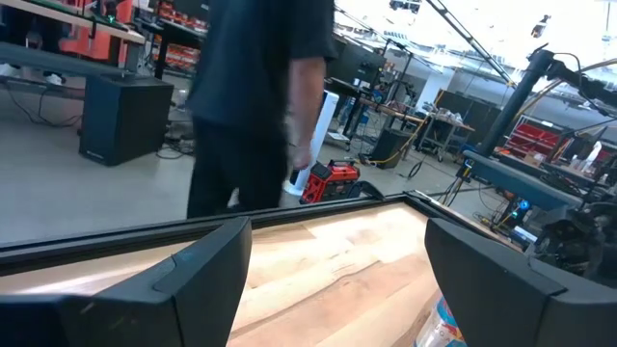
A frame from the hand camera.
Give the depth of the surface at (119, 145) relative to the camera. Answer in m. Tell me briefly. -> The surface at (119, 145) sits about 2.03 metres away.
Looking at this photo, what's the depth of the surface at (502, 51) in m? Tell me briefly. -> It's 4.45 metres away.
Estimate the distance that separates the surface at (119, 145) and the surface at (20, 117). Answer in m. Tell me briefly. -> About 0.89 metres.
